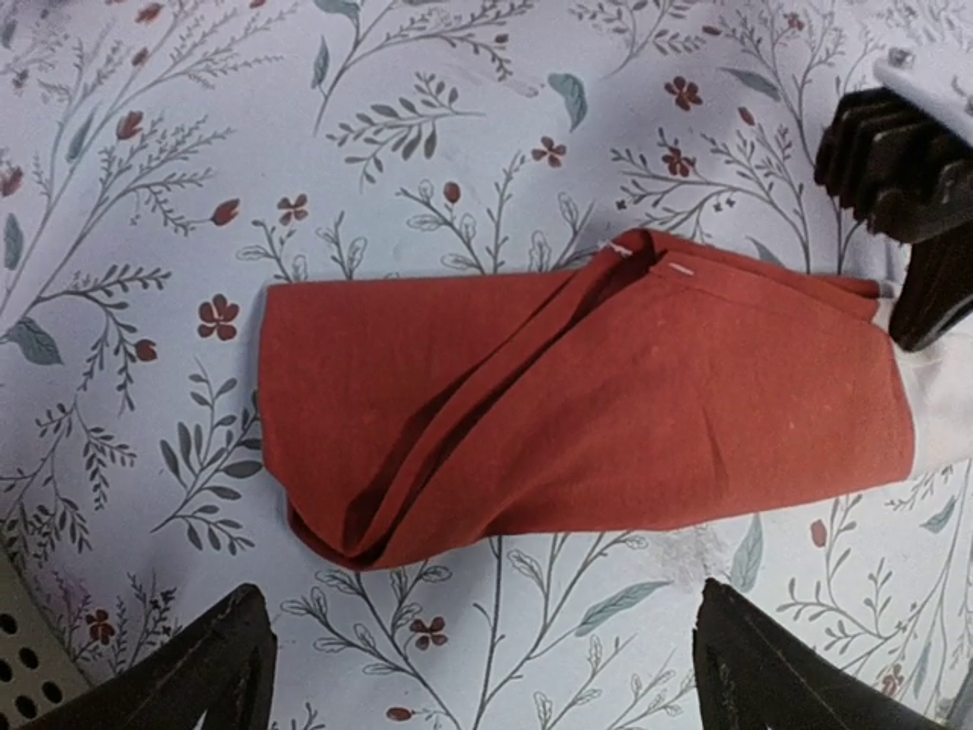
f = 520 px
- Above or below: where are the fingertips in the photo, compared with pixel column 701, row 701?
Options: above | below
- above
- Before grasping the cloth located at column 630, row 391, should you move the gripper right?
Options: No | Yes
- Yes
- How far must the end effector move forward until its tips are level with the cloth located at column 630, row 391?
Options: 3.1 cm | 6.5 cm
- 6.5 cm
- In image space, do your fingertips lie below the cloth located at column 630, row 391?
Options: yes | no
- yes
